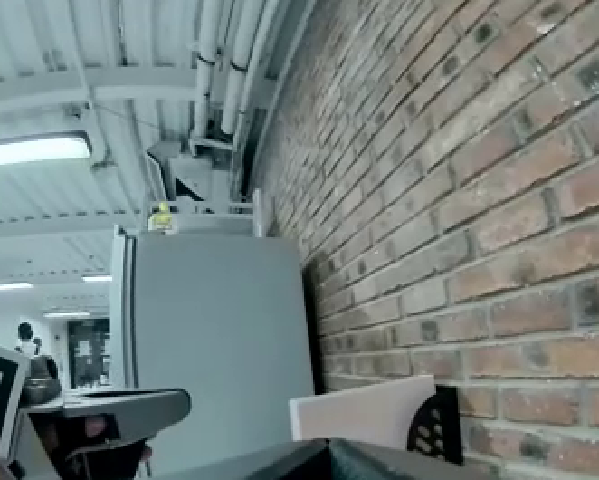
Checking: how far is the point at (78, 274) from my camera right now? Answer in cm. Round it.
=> 337 cm
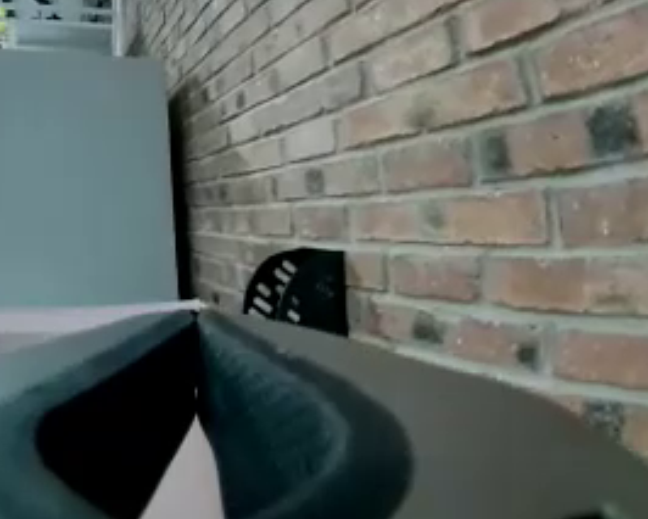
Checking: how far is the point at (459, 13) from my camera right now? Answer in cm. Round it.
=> 32 cm
